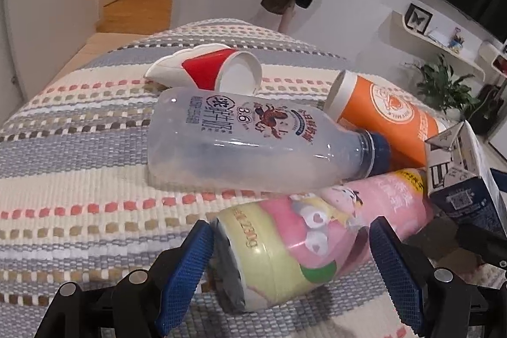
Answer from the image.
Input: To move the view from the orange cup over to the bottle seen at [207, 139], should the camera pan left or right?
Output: Left.
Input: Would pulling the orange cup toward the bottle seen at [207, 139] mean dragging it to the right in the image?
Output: No.
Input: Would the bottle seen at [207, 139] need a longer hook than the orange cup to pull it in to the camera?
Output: No.
